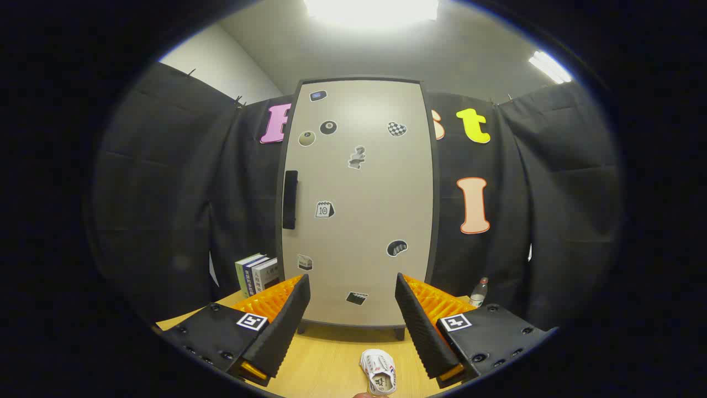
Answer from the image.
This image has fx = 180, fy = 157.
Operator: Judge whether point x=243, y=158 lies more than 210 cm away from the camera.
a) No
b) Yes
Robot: a
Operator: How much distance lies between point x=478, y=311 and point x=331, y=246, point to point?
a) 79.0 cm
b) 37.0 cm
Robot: b
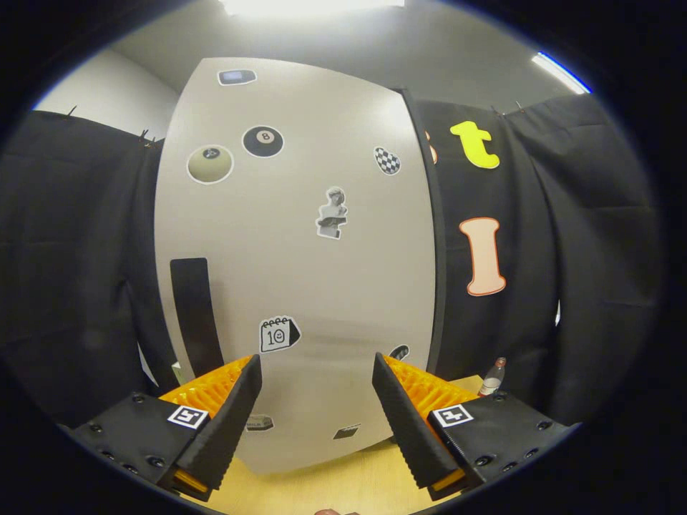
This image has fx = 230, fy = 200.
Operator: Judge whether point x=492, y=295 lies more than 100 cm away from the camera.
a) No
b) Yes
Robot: a
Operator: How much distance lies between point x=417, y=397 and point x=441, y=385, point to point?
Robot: 1.7 cm
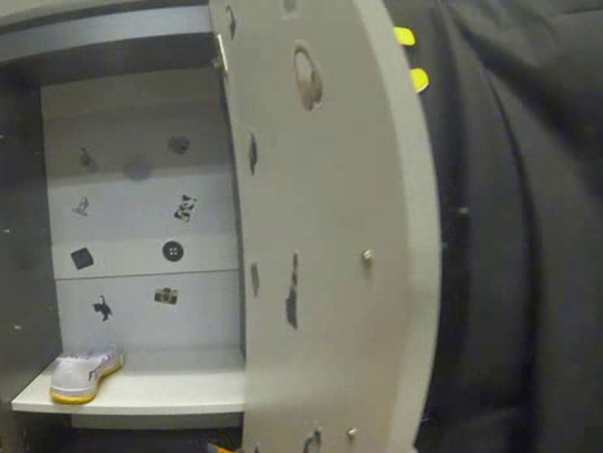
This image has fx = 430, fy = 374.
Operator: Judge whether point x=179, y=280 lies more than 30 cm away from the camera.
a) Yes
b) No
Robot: a
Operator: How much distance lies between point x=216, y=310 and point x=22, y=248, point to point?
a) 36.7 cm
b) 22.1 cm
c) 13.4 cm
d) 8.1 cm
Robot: a
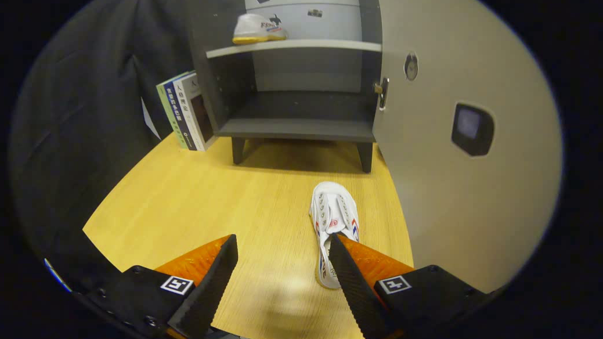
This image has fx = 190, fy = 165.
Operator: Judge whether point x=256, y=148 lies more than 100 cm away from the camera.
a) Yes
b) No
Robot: b
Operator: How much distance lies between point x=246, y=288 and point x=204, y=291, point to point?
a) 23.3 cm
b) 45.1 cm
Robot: a
